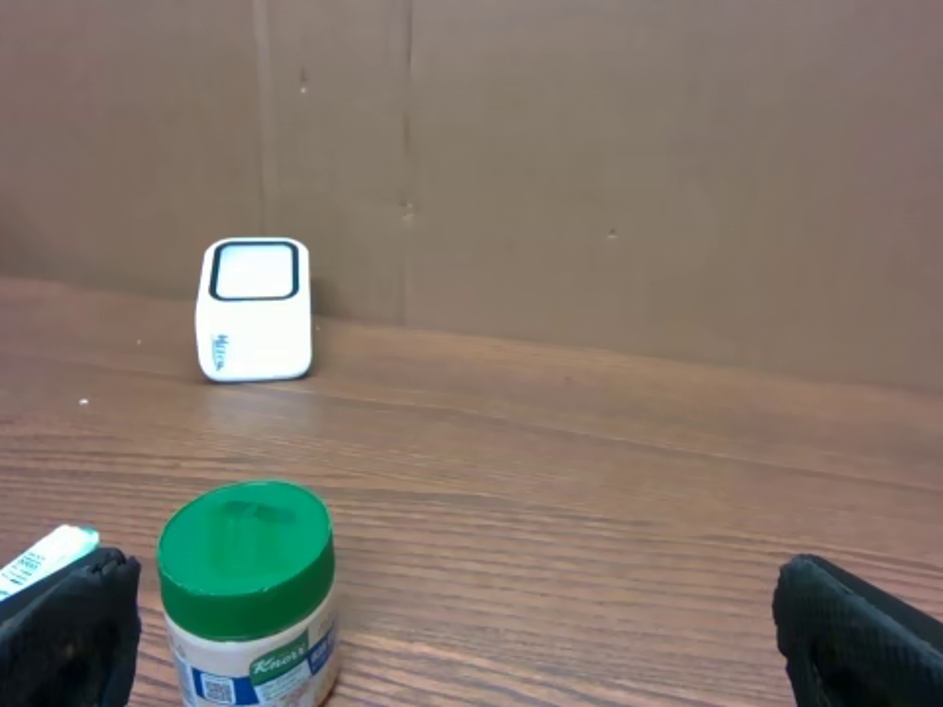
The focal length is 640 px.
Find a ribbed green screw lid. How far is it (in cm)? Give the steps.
Pixel: (248, 539)
Edge pixels: (159, 570), (333, 552)
Apparent size = √((333 − 159)² + (570 − 552)²) = 175 px
Real size ≈ 6.2 cm
Distance from the camera = focal length × real size / apparent size = 640 × 6.2 / 175 = 22.7 cm
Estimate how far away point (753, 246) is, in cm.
56.7
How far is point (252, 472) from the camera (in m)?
0.420
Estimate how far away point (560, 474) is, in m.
0.440
